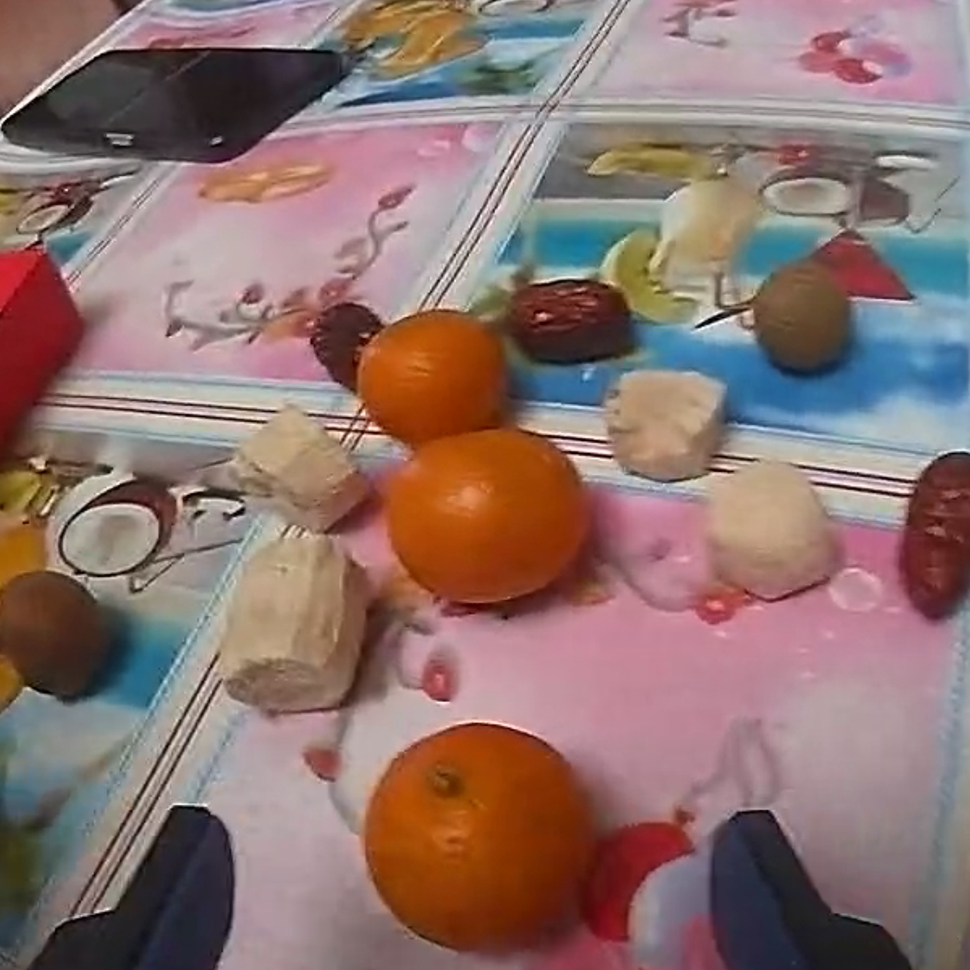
> teleop here, will the orange seen at 472,830 fit between the pads at 0.02 meters open? (Y/N)
N
> How far would I have to move to get from the black phone seen at 141,99 to the orange seen at 472,830 in a straight line? Measure in metres. Use a full sentence.
The actual distance between the black phone seen at 141,99 and the orange seen at 472,830 is close to 0.367 meters.
> Between the black phone and the orange seen at 472,830, which is nearer the lens? Use a full sentence.
Comparing how far the orange seen at 472,830 and the black phone are from the camera, the nearer is the orange.
